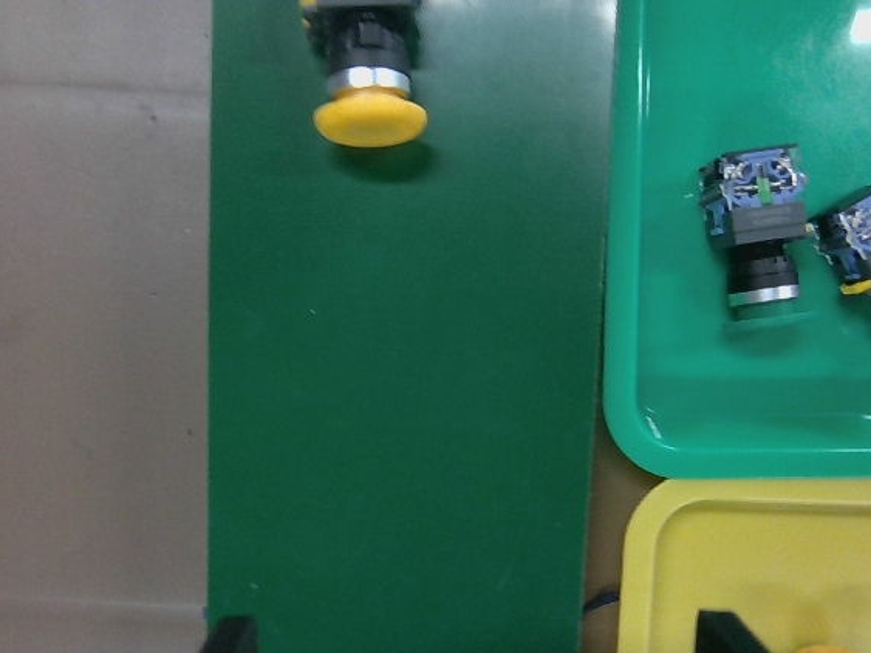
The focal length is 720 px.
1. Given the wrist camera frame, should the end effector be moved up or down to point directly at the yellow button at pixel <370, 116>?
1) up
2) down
1)
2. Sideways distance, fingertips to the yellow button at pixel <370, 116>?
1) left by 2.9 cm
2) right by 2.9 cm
1)
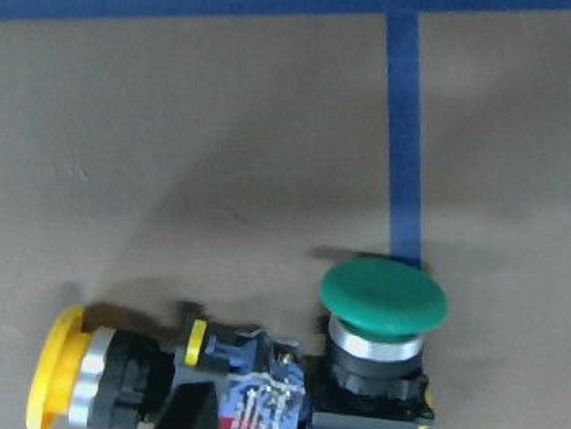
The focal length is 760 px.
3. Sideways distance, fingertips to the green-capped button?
Left by 1.6 cm
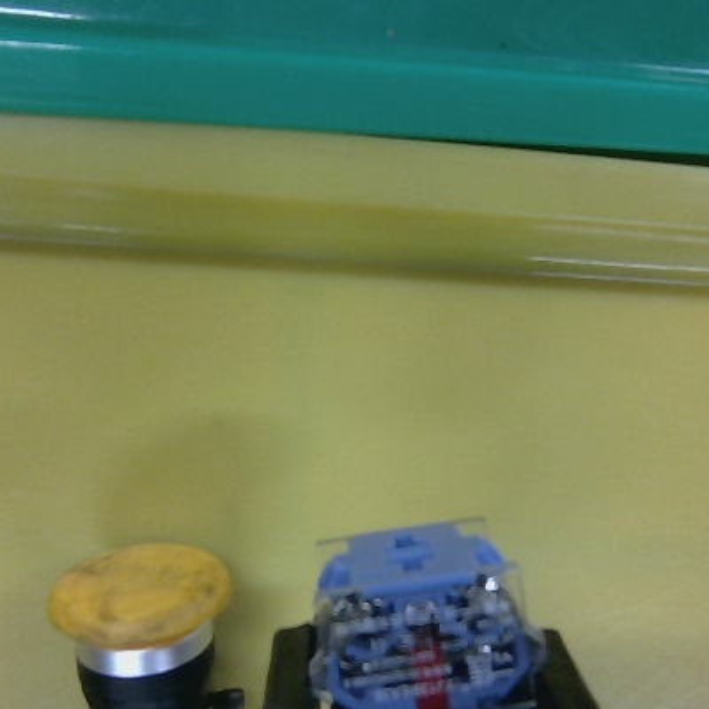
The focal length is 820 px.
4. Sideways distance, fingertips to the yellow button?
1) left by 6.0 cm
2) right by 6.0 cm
1)
